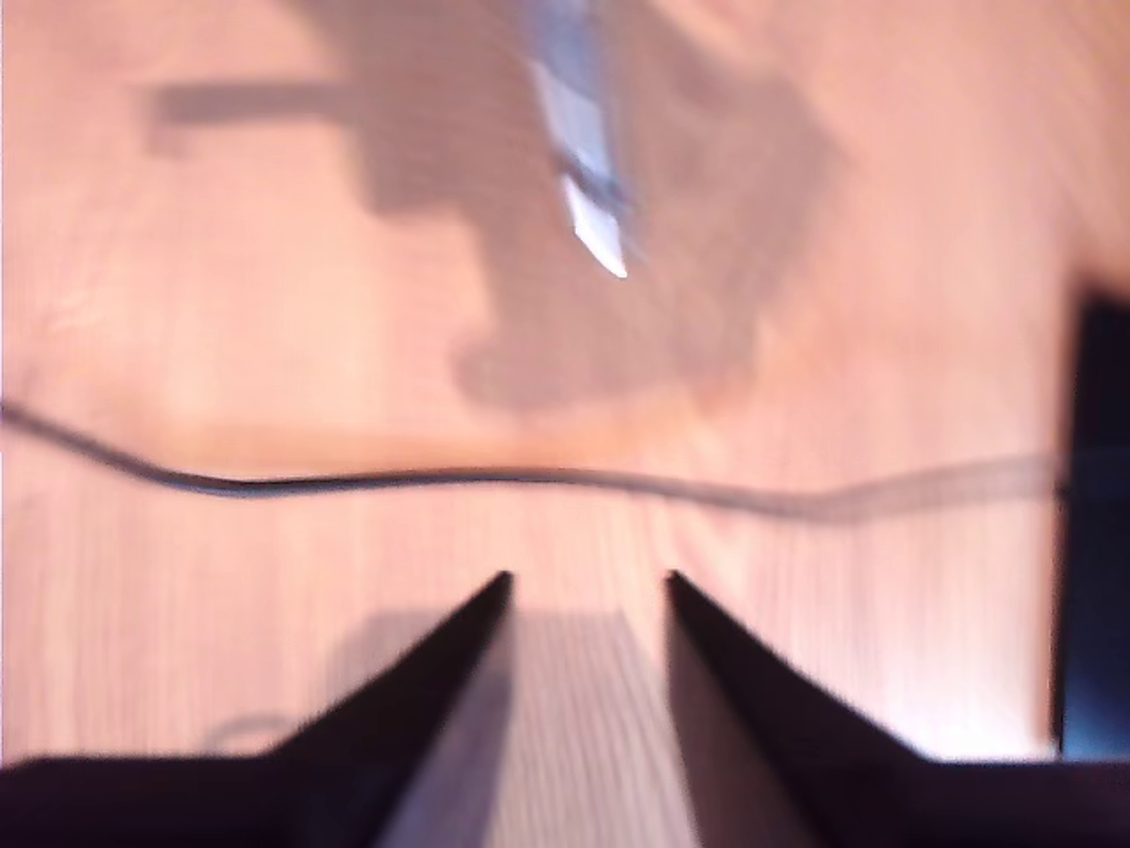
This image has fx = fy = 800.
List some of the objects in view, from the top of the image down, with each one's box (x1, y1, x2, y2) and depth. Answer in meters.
1. silver metal blade: [526, 0, 627, 277]; 0.245 m
2. black cable: [0, 401, 1066, 523]; 0.294 m

